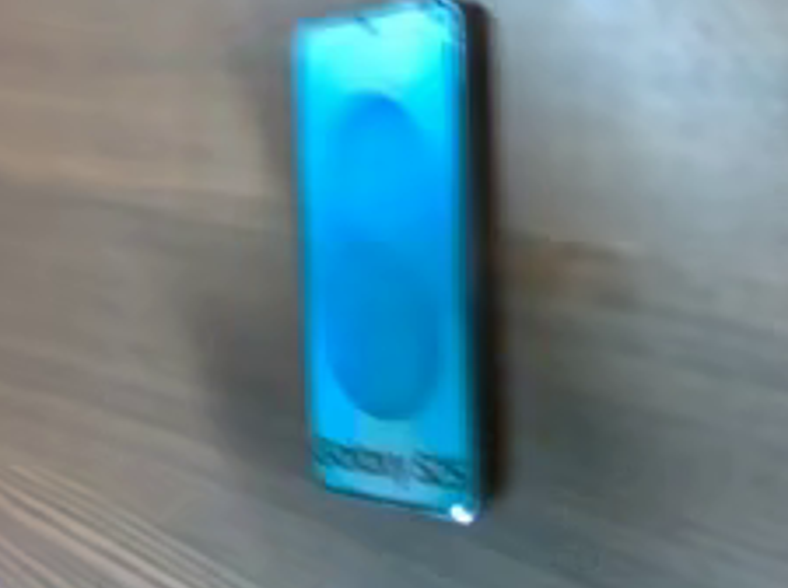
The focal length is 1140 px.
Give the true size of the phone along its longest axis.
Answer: 14.2 cm
